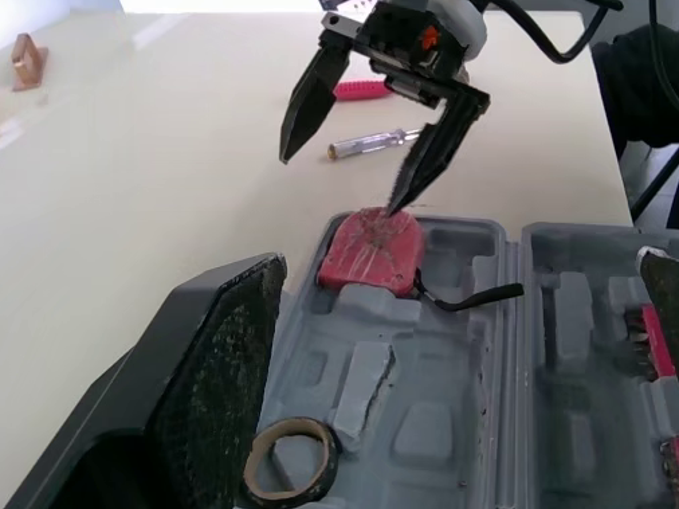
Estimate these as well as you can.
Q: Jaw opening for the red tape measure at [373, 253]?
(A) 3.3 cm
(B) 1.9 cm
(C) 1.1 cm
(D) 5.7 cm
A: D
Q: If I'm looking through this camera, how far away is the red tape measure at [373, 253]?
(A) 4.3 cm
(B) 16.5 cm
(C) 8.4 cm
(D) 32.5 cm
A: D
